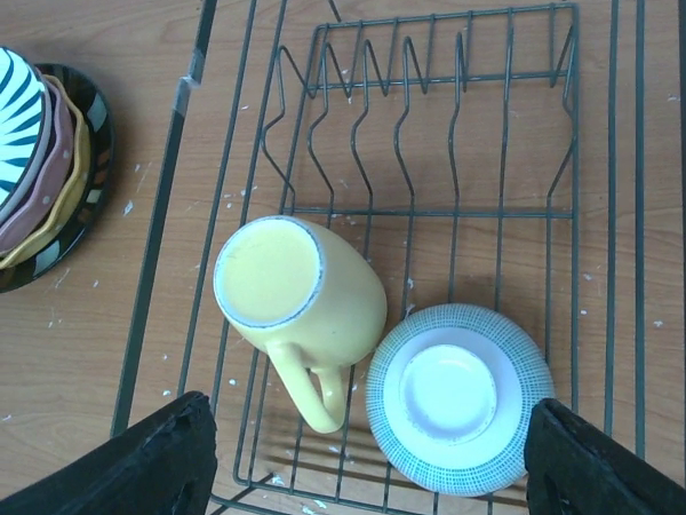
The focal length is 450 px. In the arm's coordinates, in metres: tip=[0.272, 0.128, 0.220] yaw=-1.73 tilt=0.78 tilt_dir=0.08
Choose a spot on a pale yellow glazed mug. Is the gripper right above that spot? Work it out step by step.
Pale yellow glazed mug: pixel (295, 290)
Where the gripper would land: (436, 394)
Offset right in the picture ≈ -0.058 m
Offset up in the picture ≈ 0.047 m
Picture right, in the arm's axes = (cos(yaw), sin(yaw)) = (cos(-1.73), sin(-1.73)) = (-0.159, -0.987)
Picture up, in the arm's axes = (-sin(yaw), cos(yaw)) = (0.987, -0.159)
Move = offset right · picture right + offset up · picture up = -0.058 · (-0.159, -0.987) + 0.047 · (0.987, -0.159) = (0.056, 0.050) m
Goal = tip + move = (0.272, 0.128) + (0.056, 0.050) = (0.328, 0.178) m
Distance to move = √(0.056² + 0.050²) = 0.075 m
Lined up (within 0.02 m)? 0.075 ≥ 0.02, so no
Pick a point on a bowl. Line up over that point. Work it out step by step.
Bowl: pixel (31, 211)
Where the gripper would land: (436, 394)
Offset right in the picture ≈ -0.302 m
Offset up in the picture ≈ 0.132 m
Picture right, in the arm's axes = (cos(yaw), sin(yaw)) = (cos(-1.73), sin(-1.73)) = (-0.159, -0.987)
Picture up, in the arm's axes = (-sin(yaw), cos(yaw)) = (0.987, -0.159)
Move = offset right · picture right + offset up · picture up = -0.302 · (-0.159, -0.987) + 0.132 · (0.987, -0.159) = (0.178, 0.277) m
Goal = tip + move = (0.272, 0.128) + (0.178, 0.277) = (0.450, 0.405) m
Distance to move = √(0.178² + 0.277²) = 0.329 m
Lined up to begin with (within 0.02 m)? 0.329 ≥ 0.02, so no
